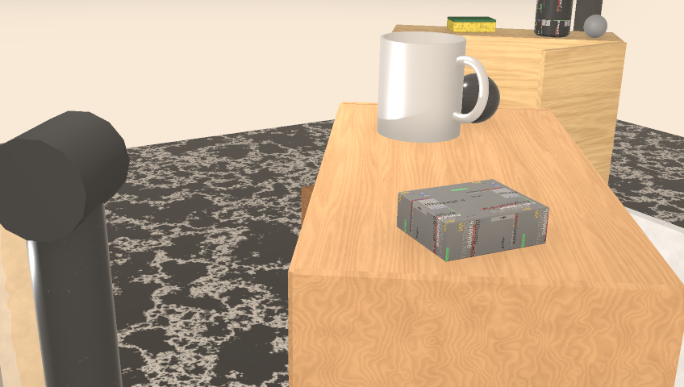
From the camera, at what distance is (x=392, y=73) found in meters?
0.835

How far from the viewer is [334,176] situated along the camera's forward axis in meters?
0.734

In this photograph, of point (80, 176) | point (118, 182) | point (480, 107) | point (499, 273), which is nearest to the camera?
point (499, 273)

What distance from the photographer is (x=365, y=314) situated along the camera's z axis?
1.770 feet

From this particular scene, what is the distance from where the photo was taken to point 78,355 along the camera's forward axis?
0.722 meters

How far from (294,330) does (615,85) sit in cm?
163.1

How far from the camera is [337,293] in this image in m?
0.536

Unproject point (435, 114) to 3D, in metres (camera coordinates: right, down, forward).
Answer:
(0.097, -0.082, 0.837)

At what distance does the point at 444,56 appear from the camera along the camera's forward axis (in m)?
0.819

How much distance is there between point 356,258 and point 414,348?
73mm

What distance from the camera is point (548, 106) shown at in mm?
1865

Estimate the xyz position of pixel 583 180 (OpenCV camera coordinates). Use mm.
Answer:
(220, -12, 735)

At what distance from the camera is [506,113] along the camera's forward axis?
97.7 centimetres

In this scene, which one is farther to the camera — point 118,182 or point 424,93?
point 424,93

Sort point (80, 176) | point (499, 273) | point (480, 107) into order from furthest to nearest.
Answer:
point (480, 107) → point (80, 176) → point (499, 273)

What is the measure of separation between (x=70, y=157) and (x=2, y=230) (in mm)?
1896

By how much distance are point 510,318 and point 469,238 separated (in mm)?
62

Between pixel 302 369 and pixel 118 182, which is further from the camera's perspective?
pixel 118 182

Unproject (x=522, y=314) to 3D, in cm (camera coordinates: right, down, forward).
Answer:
(11.9, 8.0, 53.2)

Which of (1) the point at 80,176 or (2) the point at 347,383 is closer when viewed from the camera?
(2) the point at 347,383

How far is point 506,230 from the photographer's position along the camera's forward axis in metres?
0.571

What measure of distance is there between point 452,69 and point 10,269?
1964 millimetres

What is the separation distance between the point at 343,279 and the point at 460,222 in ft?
0.297
